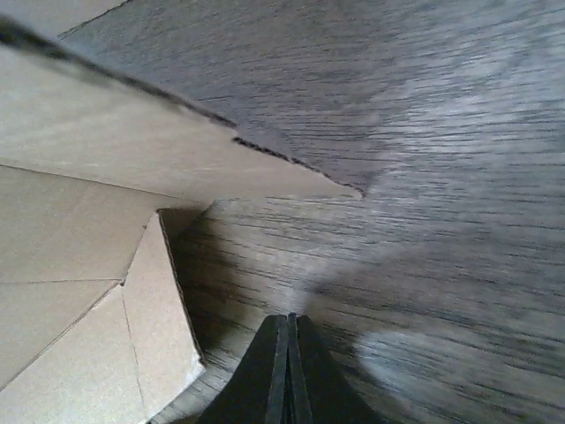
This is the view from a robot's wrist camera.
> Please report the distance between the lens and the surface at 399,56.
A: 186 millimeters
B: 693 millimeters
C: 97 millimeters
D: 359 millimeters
C
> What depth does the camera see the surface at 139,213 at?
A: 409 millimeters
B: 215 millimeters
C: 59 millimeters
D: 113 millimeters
D
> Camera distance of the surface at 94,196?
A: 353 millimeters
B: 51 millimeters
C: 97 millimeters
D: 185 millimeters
C
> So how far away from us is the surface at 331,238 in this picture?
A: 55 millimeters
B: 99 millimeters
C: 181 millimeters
B
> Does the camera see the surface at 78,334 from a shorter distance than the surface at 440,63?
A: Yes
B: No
B
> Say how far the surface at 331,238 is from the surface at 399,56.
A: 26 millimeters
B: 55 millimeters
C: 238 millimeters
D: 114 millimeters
B
